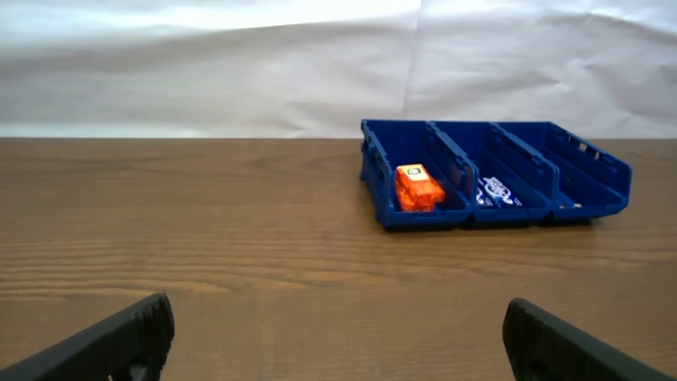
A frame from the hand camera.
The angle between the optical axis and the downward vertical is 59°.
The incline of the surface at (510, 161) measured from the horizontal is 85°.
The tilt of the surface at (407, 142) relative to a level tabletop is 86°.
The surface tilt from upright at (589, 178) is 6°.
